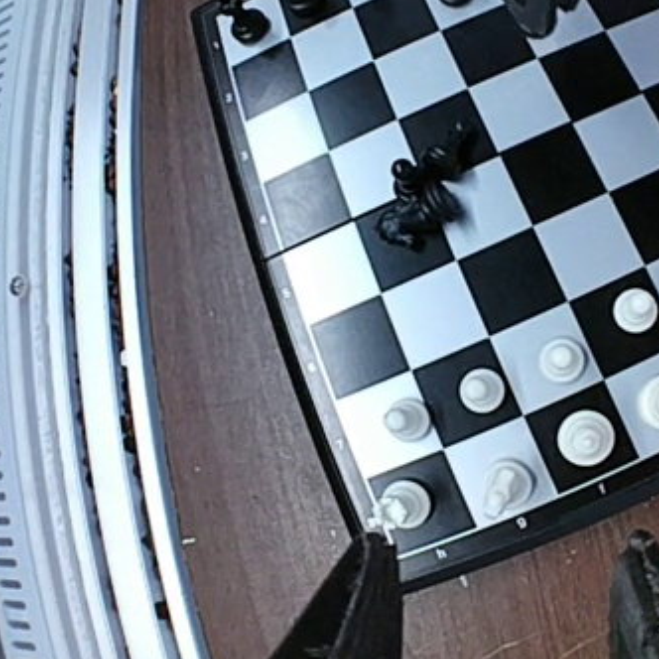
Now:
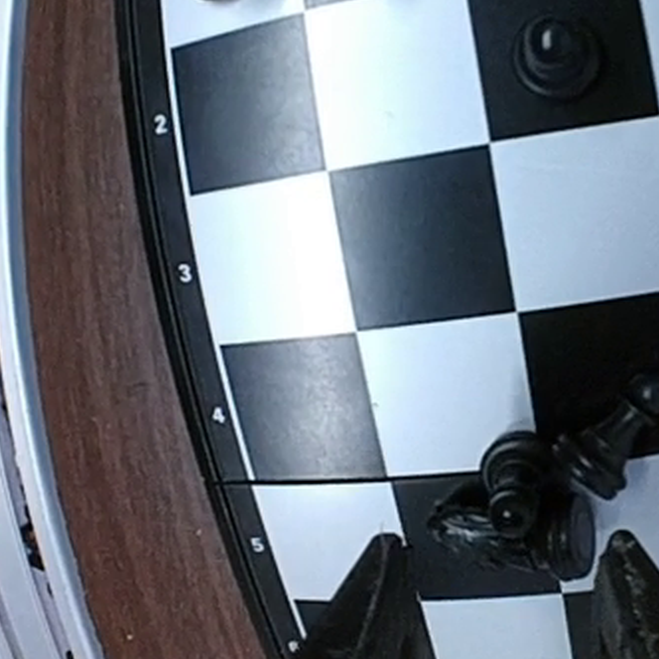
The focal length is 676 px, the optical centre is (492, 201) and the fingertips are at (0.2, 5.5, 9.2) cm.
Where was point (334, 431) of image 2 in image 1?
[322, 204]
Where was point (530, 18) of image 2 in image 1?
[382, 13]
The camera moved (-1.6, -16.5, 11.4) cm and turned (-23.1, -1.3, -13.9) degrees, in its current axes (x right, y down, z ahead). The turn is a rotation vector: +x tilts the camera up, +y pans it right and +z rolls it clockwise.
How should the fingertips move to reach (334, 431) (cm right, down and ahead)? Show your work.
Match in image 1: (322, 204)
Lens distortion: large, but it mostly cancels out here
Without the rotation = (322, 204) rotated by (23.1, 1.3, 13.9) degrees = (363, -125)
Shift in y = -125 − 431 = -556 px
Pixels from centre = -125 − 201 = -326 px
Depth = (focal length × move down − pixels from centre × move ahead) ÷ shift = (676 × (-16.5) − (-326) × 11.4) ÷ (-556) = (-11154 − (-3716.4)) ÷ (-556) = -7437.6 ÷ (-556) = 13.4 cm
Right of the camera ≈ -3.4 cm
Down from the camera ≈ 4.9 cm
From the fingertips = (right, down, depth) − fingertips = (-3.4, 4.9, 13.4) − (0.2, 5.5, 9.2) = (-3.6, -0.6, 4.2) cm
Is that point where the fingertips would close? no
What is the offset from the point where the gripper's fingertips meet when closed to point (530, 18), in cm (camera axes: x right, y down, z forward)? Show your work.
Match in image 1: (382, 13)
Lens distortion: small
Without the rotation = (382, 13) rotated by (23.1, 1.3, 13.9) degrees = (472, -362)
Shift in y = -362 − 18 = -380 px
Pixels from centre = -362 − 201 = -563 px
Depth = (focal length × move down − pixels from centre × move ahead) ÷ shift = (676 × (-16.5) − (-563) × 11.4) ÷ (-380) = (-11154 − (-6418.2)) ÷ (-380) = -4735.8 ÷ (-380) = 12.5 cm
Right of the camera = (x − centre x) × depth ÷ focal length = (530 − 492) × 12.5 ÷ 676 = 0.7 cm
Down from the camera = (y − centre y) × depth ÷ focal length = (18 − 201) × 12.5 ÷ 676 = -3.4 cm
From the fingertips = (right, down, depth) − fingertips = (0.7, -3.4, 12.5) − (0.2, 5.5, 9.2) = (0.5, -8.9, 3.3) cm
Is that point where the fingertips would close? no
